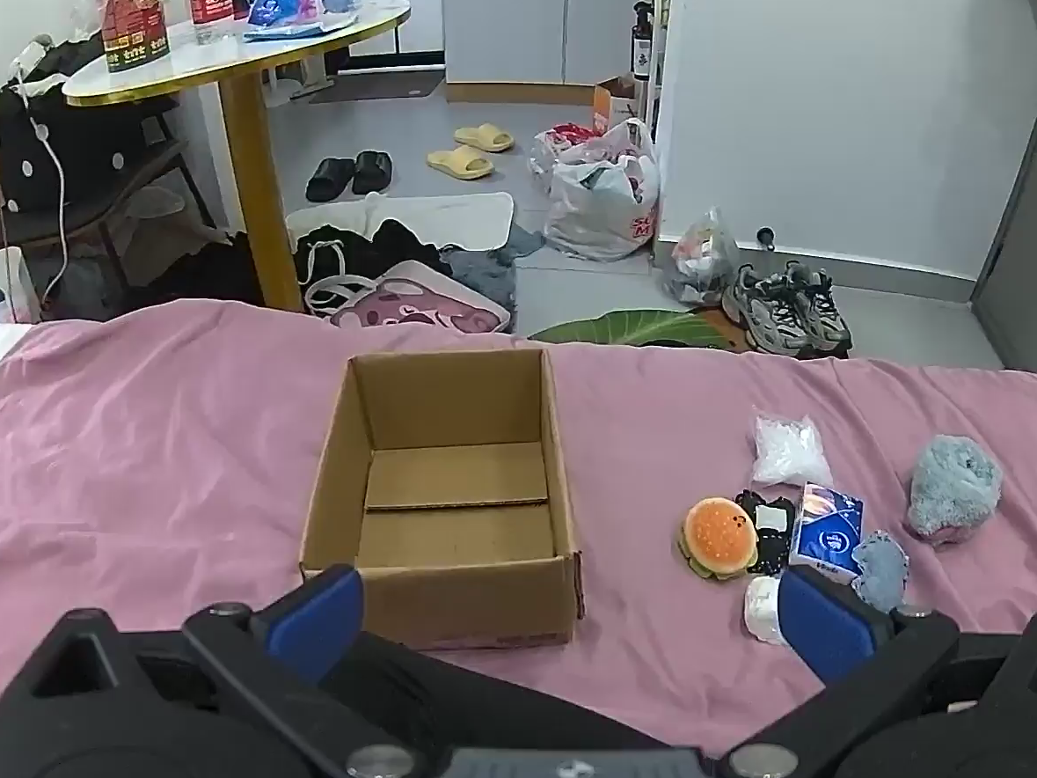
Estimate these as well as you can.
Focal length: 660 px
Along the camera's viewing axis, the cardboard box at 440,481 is forty-nine centimetres out.
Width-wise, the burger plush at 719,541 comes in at six centimetres.
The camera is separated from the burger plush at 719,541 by forty-four centimetres.
